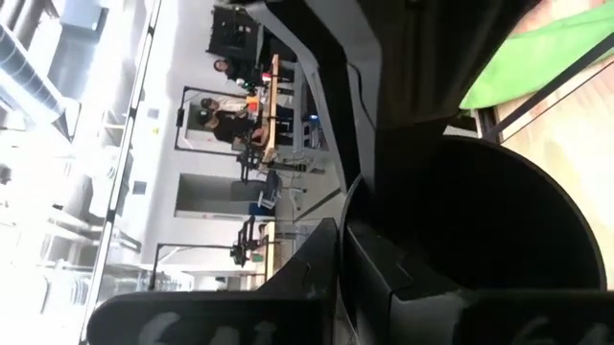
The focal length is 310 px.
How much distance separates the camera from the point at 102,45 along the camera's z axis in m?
3.836

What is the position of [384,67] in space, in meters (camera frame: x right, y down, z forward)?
(0.017, -0.025, 0.072)

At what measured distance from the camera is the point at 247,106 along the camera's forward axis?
3669 mm

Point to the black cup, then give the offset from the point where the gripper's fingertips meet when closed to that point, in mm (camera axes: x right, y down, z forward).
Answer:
(508,230), offset (70, 3, 15)

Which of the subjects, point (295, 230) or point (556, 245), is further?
point (295, 230)

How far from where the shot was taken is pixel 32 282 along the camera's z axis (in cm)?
313.8

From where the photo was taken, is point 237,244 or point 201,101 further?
point 201,101

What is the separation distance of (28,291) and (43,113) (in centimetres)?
179.5

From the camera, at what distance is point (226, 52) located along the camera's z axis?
401.9 centimetres

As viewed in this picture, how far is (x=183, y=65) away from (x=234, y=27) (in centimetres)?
94.7

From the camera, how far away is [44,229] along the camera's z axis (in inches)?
130.14

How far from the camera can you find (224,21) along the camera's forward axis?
411.1 cm

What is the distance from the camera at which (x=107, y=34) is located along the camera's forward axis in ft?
12.743

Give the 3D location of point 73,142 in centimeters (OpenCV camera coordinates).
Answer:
(-276.8, -38.8, 359.5)

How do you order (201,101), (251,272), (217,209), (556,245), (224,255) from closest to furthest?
(556,245)
(251,272)
(224,255)
(201,101)
(217,209)

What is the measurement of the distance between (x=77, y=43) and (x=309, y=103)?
2935mm

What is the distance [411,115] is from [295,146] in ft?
11.011

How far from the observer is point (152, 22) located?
4278mm
